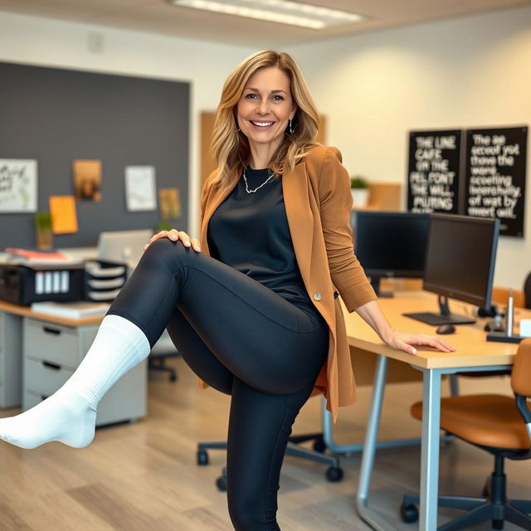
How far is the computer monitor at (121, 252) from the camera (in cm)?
534.4
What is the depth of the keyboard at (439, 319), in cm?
336.5
